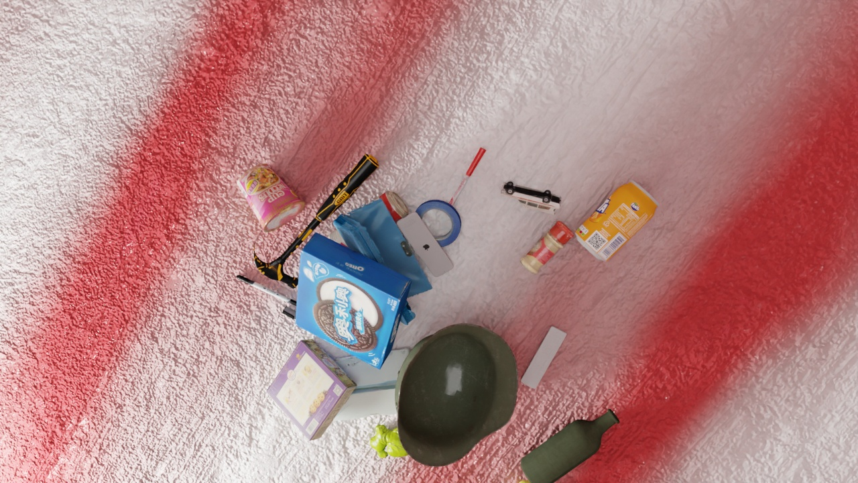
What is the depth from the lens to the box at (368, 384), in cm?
125.6
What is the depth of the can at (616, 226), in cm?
111.1
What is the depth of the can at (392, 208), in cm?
118.8
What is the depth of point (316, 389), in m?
1.227
